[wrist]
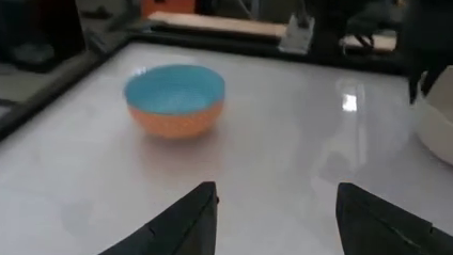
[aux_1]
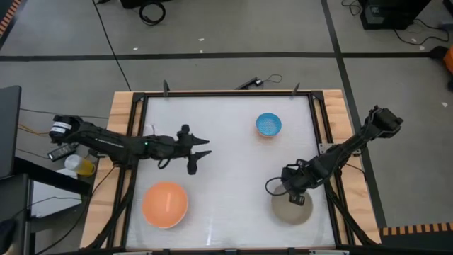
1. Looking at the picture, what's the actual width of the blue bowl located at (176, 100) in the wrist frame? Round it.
approximately 12 centimeters
